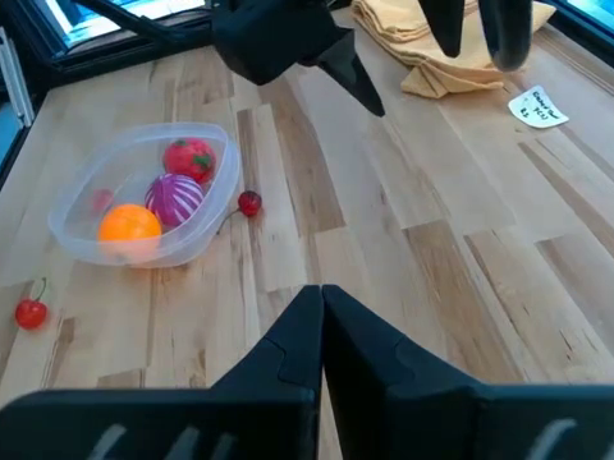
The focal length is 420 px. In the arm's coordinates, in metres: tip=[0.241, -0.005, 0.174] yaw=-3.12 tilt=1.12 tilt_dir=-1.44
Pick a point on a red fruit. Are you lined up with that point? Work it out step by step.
Red fruit: at (188, 153)
Going straight down, the gripper lands: below the picture
Gap right in the picture: about -0.140 m
Gap up in the picture: about 0.280 m
Picture right, in the arm's axes = (cos(yaw), sin(yaw)) = (cos(-3.12), sin(-3.12)) = (-1.000, -0.022)
Picture up, in the arm's axes = (-sin(yaw), cos(yaw)) = (0.022, -1.000)
Move = gap right * picture right + gap up * picture up = -0.140 * (-1.000, -0.022) + 0.280 * (0.022, -1.000) = (0.146, -0.277) m
Target = tip + move = (0.241, -0.005) + (0.146, -0.277) = (0.387, -0.282) m
Length of the move = sqrt(0.146^2 + (-0.277)^2) = 0.313 m
Lined up (within 0.02 m)? 0.313 >= 0.02, so no
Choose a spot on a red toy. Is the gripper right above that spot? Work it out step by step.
Red toy: at (31, 308)
Going straight down, the gripper lands: below the picture
Gap right in the picture: about -0.275 m
Gap up in the picture: about 0.136 m
Picture right, in the arm's axes = (cos(yaw), sin(yaw)) = (cos(-3.12), sin(-3.12)) = (-1.000, -0.022)
Picture up, in the arm's axes = (-sin(yaw), cos(yaw)) = (0.022, -1.000)
Move = gap right * picture right + gap up * picture up = -0.275 * (-1.000, -0.022) + 0.136 * (0.022, -1.000) = (0.278, -0.130) m
Target = tip + move = (0.241, -0.005) + (0.278, -0.130) = (0.519, -0.135) m
Length of the move = sqrt(0.278^2 + (-0.130)^2) = 0.307 m
Lined up (within 0.02 m)? 0.307 >= 0.02, so no
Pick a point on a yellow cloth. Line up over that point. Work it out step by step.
Yellow cloth: at (444, 74)
Going straight down, the gripper lands: below the picture
Gap right in the picture: about 0.133 m
Gap up in the picture: about 0.379 m
Picture right, in the arm's axes = (cos(yaw), sin(yaw)) = (cos(-3.12), sin(-3.12)) = (-1.000, -0.022)
Picture up, in the arm's axes = (-sin(yaw), cos(yaw)) = (0.022, -1.000)
Move = gap right * picture right + gap up * picture up = 0.133 * (-1.000, -0.022) + 0.379 * (0.022, -1.000) = (-0.125, -0.382) m
Target = tip + move = (0.241, -0.005) + (-0.125, -0.382) = (0.116, -0.387) m
Length of the move = sqrt((-0.125)^2 + (-0.382)^2) = 0.402 m
Lined up to begin with (within 0.02 m)? 0.402 >= 0.02, so no
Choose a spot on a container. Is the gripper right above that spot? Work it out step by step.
Container: at (122, 168)
Going straight down, the gripper lands: below the picture
Gap right in the picture: about -0.233 m
Gap up in the picture: about 0.308 m
Picture right, in the arm's axes = (cos(yaw), sin(yaw)) = (cos(-3.12), sin(-3.12)) = (-1.000, -0.022)
Picture up, in the arm's axes = (-sin(yaw), cos(yaw)) = (0.022, -1.000)
Move = gap right * picture right + gap up * picture up = -0.233 * (-1.000, -0.022) + 0.308 * (0.022, -1.000) = (0.240, -0.303) m
Target = tip + move = (0.241, -0.005) + (0.240, -0.303) = (0.481, -0.308) m
Length of the move = sqrt(0.240^2 + (-0.303)^2) = 0.387 m
Lined up (within 0.02 m)? 0.387 >= 0.02, so no
